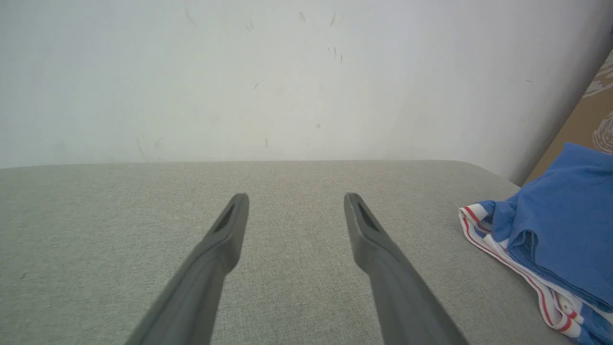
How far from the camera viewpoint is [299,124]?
56.1 centimetres

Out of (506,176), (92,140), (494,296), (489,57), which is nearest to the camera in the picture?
(494,296)

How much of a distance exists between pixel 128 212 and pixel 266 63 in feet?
1.202

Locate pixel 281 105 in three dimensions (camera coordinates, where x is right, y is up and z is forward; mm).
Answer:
(-55, 175, 524)

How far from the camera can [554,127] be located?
2.752ft

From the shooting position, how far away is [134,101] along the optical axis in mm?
442

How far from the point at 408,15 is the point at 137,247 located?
0.640 meters

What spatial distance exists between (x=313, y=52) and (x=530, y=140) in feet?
2.952

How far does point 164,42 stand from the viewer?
0.408 metres

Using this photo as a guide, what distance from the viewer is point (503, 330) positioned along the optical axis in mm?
205

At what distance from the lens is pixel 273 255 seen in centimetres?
23.9

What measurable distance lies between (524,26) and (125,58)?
94.3cm

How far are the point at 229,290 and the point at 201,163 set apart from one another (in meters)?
0.267

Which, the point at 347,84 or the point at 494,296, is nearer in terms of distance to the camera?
the point at 494,296

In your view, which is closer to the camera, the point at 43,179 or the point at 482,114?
the point at 43,179

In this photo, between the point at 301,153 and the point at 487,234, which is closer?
the point at 487,234

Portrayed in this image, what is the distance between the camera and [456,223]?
0.333 m

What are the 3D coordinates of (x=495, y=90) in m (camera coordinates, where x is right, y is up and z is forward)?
(0.560, 0.274, 0.670)

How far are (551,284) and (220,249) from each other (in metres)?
0.346

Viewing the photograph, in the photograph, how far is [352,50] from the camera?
0.503 meters

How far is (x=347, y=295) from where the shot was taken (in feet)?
0.697

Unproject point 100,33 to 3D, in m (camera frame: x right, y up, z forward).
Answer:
(-0.346, 0.254, 0.374)

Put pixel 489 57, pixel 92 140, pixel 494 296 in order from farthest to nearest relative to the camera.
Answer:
pixel 489 57 → pixel 92 140 → pixel 494 296
